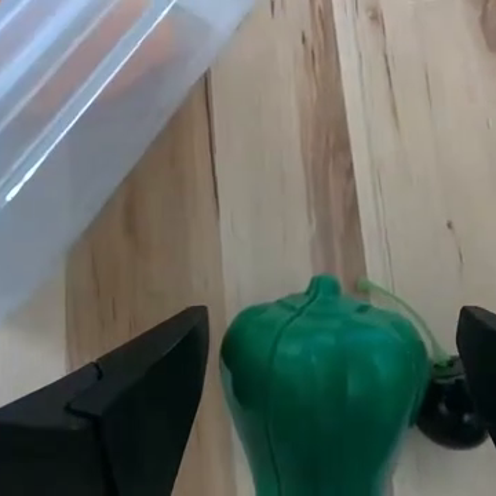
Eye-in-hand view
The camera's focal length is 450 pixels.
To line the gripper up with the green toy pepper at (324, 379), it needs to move 0.6 cm left.
